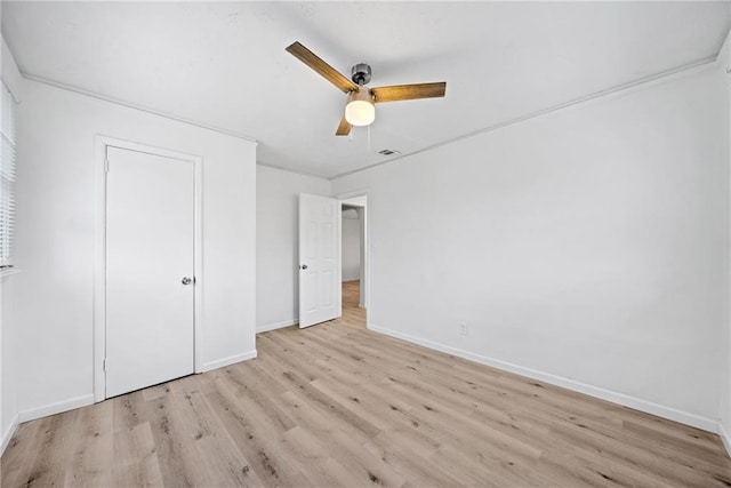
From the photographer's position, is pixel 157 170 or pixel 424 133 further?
pixel 424 133

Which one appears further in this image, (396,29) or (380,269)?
(380,269)

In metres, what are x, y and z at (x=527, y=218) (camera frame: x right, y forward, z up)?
(1.57, 2.71, 0.24)

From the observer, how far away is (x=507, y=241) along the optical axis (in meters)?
2.84

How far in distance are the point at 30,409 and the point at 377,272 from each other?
343cm

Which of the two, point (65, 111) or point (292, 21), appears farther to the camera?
point (65, 111)

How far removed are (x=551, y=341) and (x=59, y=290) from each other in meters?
4.06

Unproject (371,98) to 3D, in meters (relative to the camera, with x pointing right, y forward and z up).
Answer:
(0.04, 1.85, 0.96)

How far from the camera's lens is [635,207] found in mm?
2154

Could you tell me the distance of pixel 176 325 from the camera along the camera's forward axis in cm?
267

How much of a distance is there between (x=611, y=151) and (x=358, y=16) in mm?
2218

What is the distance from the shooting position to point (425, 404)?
7.39 ft

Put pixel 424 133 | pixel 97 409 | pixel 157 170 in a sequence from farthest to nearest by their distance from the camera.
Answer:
pixel 424 133 > pixel 157 170 > pixel 97 409

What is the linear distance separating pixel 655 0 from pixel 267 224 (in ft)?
13.6

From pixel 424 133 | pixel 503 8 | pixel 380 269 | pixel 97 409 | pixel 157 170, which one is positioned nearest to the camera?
pixel 503 8

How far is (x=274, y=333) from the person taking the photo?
13.3 ft

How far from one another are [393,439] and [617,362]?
189cm

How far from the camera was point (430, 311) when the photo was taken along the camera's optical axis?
350 centimetres

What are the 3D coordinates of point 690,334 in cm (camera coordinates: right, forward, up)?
(228, 196, -63)

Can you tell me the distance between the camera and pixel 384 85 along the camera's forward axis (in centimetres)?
211

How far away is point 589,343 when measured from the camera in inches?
92.4

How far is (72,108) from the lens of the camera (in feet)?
7.18

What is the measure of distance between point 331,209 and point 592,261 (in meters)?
3.54
